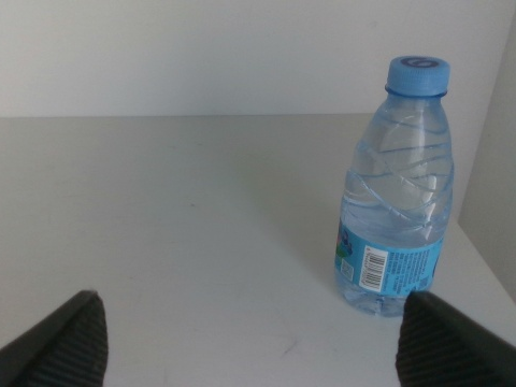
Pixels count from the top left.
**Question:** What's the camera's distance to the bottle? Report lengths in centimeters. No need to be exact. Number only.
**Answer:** 27

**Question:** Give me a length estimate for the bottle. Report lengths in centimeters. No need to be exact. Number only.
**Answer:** 16

